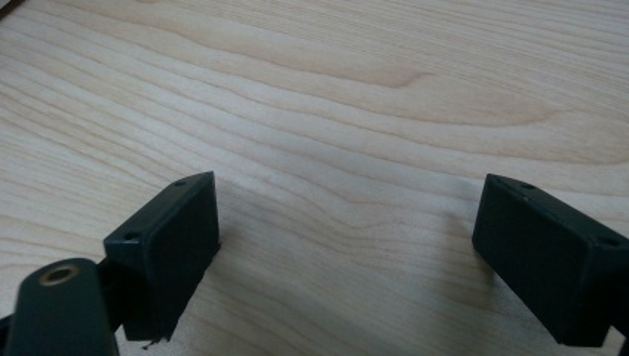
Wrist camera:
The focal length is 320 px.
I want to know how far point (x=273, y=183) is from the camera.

111 millimeters

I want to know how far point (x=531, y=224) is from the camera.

70 millimeters

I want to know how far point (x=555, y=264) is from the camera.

64 millimeters

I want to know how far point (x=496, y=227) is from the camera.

81 millimeters

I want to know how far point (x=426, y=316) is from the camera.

91 millimeters

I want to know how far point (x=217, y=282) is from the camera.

96 millimeters

